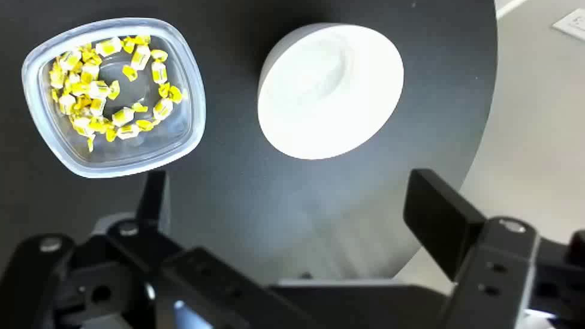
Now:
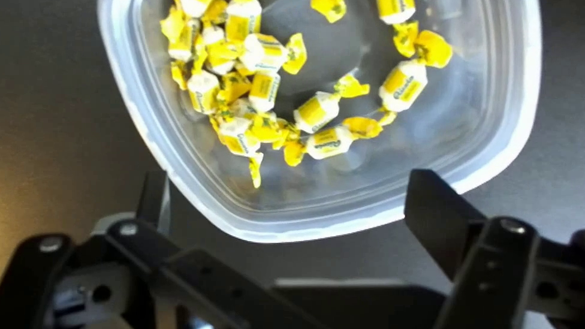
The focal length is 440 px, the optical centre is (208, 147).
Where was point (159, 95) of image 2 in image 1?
[46, 107]
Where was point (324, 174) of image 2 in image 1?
[125, 146]
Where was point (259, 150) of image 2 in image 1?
[93, 133]
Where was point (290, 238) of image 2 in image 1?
[105, 176]
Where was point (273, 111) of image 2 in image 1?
[101, 115]
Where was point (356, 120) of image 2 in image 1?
[142, 121]
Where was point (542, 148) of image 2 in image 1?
[222, 140]
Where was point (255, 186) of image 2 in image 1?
[90, 151]
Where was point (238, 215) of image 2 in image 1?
[80, 164]
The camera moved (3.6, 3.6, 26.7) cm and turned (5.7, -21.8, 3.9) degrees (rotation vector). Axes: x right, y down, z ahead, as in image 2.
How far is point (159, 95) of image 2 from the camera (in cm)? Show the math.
Same point in image 1: (46, 107)
Lens distortion: small
Without the rotation = (46, 107) rotated by (-5.7, 21.8, -3.9) degrees = (220, 157)
Shift in y = 157 - 95 = 62 px
Pixels from centre = 157 - 147 = 10 px
Depth = (focal length * move down - pixels from centre * move ahead) / shift = (440 * 3.6 - 10 * 26.7) / 62 = (1584 - 267) / 62 = 1317 / 62 = 21.2 cm
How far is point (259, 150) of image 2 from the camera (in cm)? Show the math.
Same point in image 1: (93, 133)
Lens distortion: small
Without the rotation = (93, 133) rotated by (-5.7, 21.8, -3.9) degrees = (264, 179)
Shift in y = 179 - 150 = 29 px
Pixels from centre = 179 - 147 = 32 px
Depth = (focal length * move down - pixels from centre * move ahead) / shift = (440 * 3.6 - 32 * 26.7) / 29 = (1584 - 854.4) / 29 = 729.6 / 29 = 25.2 cm
